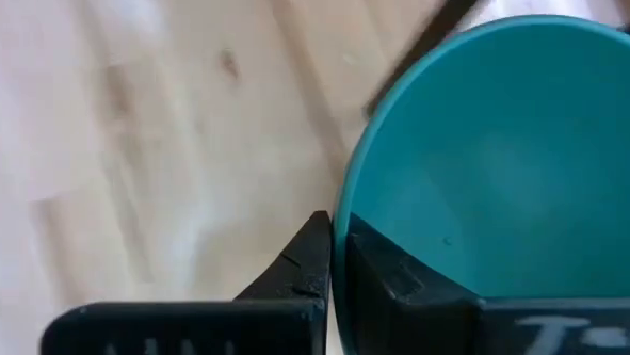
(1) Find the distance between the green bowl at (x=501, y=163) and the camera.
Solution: 140 millimeters
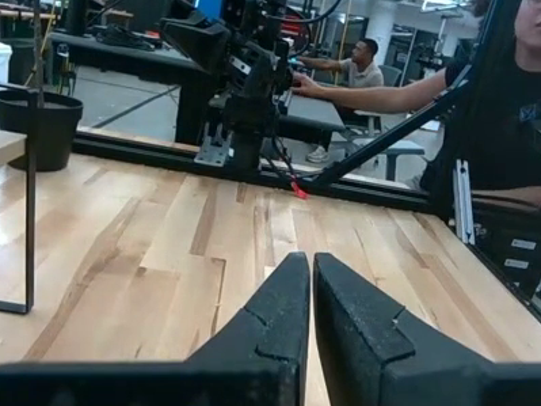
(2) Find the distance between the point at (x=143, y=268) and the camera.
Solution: 455 millimeters
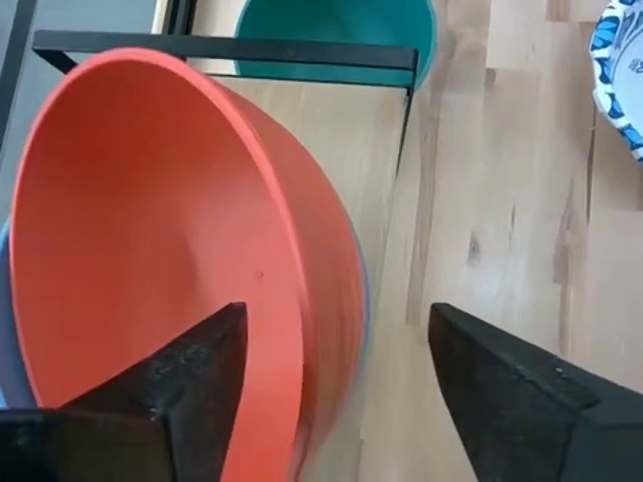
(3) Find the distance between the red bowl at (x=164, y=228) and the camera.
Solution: 186 millimeters
